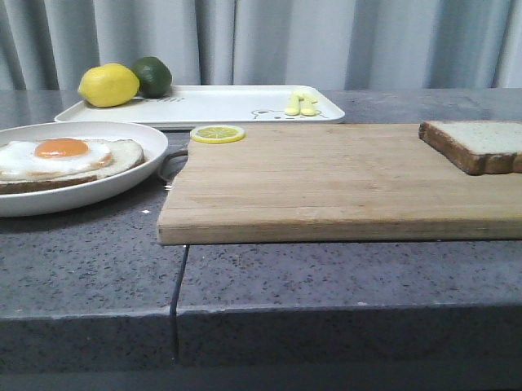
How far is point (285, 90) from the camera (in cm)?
73.9
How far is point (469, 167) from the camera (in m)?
0.32
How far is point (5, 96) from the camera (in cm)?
77.3
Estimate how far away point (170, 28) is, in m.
0.74
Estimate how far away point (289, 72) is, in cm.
84.9
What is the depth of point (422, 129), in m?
0.41
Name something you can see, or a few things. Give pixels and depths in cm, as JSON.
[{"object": "white bread slice", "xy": [475, 155], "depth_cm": 32.1}, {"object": "white round plate", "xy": [72, 196], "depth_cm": 27.6}, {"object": "fried egg", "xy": [54, 155], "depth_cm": 33.3}, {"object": "yellow lemon", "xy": [105, 85], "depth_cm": 58.9}, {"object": "green lime", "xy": [156, 77], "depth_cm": 65.7}, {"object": "lemon slice", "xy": [233, 134], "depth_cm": 41.2}]
